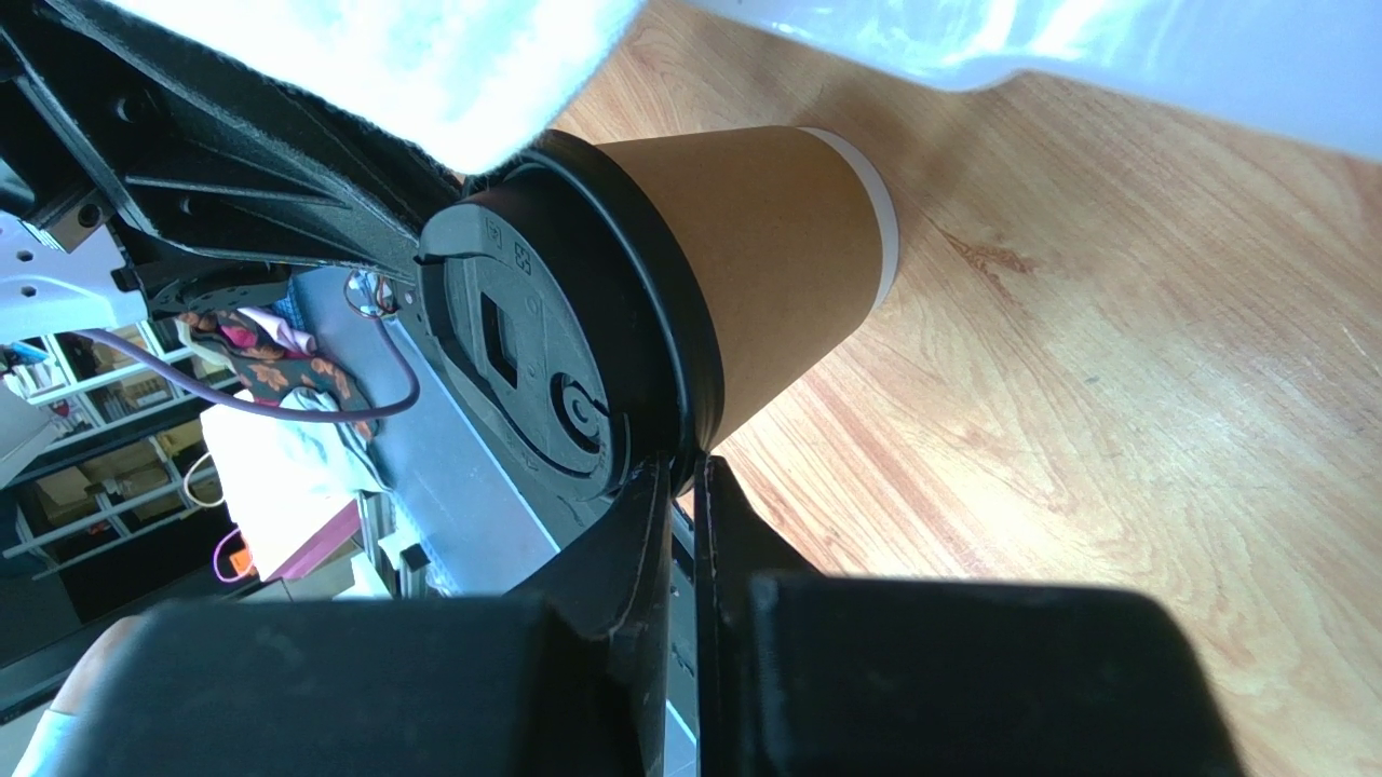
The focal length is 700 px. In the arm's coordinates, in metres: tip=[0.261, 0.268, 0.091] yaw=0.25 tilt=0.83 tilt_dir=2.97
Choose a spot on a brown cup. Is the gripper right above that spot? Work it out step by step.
Brown cup: pixel (764, 192)
Where the gripper would land: (830, 369)
Offset right in the image ~ -0.011 m
Offset up in the image ~ 0.048 m
Image right, in the arm's axes = (cos(yaw), sin(yaw)) = (cos(0.25), sin(0.25)) = (0.969, 0.247)
Image up, in the arm's axes = (-sin(yaw), cos(yaw)) = (-0.247, 0.969)
Move = offset right * image right + offset up * image up = -0.011 * (0.969, 0.247) + 0.048 * (-0.247, 0.969) = (-0.023, 0.044) m
New position = tip + move = (0.261, 0.268) + (-0.023, 0.044) = (0.238, 0.312) m
Distance to move = sqrt((-0.023)**2 + 0.044**2) = 0.050 m
Lined up (within 0.02 m)? 0.050 >= 0.02, so no
